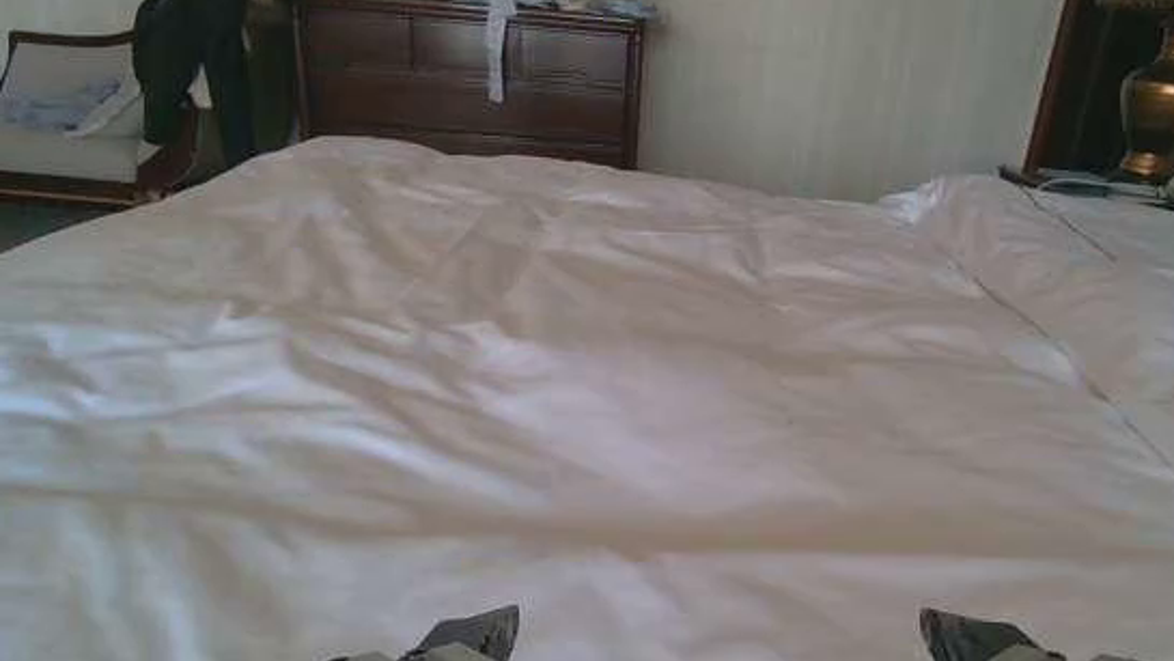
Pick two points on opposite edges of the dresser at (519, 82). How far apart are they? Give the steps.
True size: about 114.6 cm
Edges: (299, 62), (638, 93)
Size in the image = sqrt((638 - 299)^2 + (93 - 62)^2) = 340 px
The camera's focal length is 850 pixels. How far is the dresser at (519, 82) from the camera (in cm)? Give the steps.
Distance = focal length * true size / size in the image = 850 * 114.6 / 340 = 286.5 cm
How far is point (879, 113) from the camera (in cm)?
337.9
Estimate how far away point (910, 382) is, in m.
0.691
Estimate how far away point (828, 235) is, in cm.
124.6
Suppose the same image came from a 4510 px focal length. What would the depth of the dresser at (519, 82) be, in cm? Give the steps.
Distance = focal length * true size / size in the image = 4510 * 114.6 / 340 = 1520.1 cm
